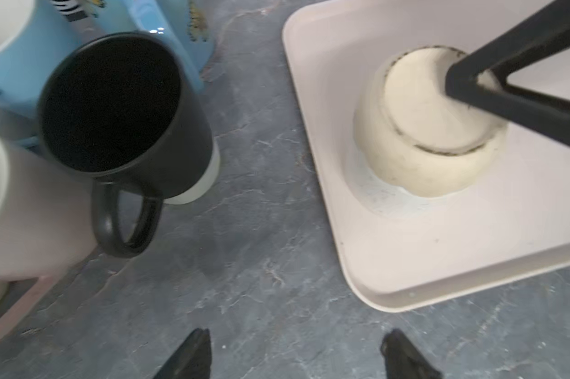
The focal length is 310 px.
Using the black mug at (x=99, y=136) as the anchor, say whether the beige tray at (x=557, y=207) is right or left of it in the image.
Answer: right
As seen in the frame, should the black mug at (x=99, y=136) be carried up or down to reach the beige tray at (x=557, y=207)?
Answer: down
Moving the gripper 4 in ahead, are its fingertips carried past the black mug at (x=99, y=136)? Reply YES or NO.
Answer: NO
